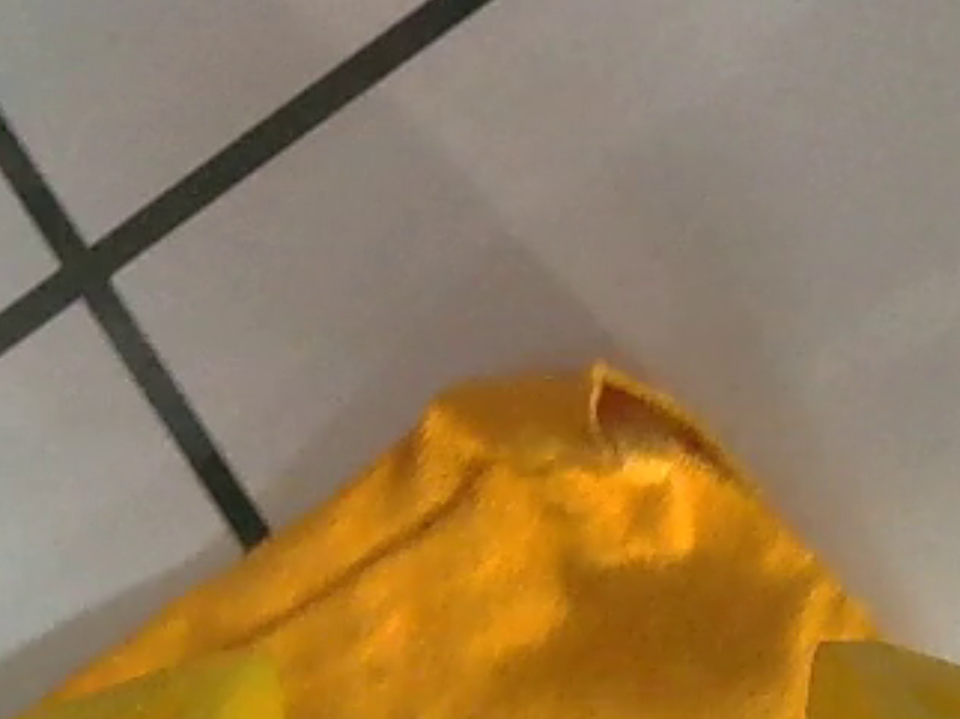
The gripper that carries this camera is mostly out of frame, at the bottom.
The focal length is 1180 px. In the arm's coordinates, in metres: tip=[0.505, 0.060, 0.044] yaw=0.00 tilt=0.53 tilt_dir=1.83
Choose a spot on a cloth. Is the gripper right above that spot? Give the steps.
Cloth: at (541, 633)
Where the gripper would land: (581, 625)
Gap right in the picture ≈ -0.004 m
Gap up in the picture ≈ -0.001 m
Picture right, in the arm's axes = (cos(yaw), sin(yaw)) = (cos(0.00), sin(0.00)) = (1.000, 0.000)
Picture up, in the arm's axes = (-sin(yaw), cos(yaw)) = (0.000, 1.000)
Move = gap right × picture right + gap up × picture up = -0.004 × (1.000, 0.000) + (-0.001) × (0.000, 1.000) = (-0.004, -0.001) m
Goal = tip + move = (0.505, 0.060) + (-0.004, -0.001) = (0.501, 0.059) m
Length of the move = √((-0.004)² + (-0.001)²) = 0.004 m
Lined up (within 0.02 m)? 0.004 < 0.02, so yes
